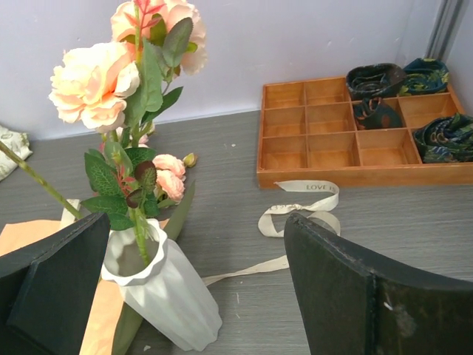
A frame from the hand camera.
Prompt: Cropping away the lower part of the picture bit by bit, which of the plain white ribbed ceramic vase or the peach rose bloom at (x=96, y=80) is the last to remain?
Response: the peach rose bloom

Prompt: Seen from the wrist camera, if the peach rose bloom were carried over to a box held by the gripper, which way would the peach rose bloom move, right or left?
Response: right

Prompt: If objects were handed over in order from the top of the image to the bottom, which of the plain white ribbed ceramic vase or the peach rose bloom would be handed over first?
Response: the peach rose bloom

